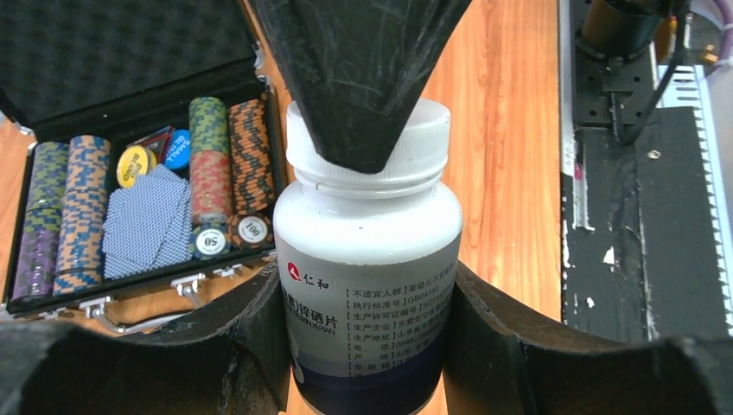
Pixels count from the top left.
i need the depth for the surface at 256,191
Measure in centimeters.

Around 35 cm.

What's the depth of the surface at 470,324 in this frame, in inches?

Estimated at 4 in.

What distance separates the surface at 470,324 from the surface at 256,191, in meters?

Roughly 0.30 m in a straight line.

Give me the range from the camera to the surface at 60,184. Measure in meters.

0.40 m.

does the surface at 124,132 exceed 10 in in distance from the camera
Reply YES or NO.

YES.

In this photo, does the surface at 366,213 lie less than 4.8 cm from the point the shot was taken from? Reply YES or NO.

NO.

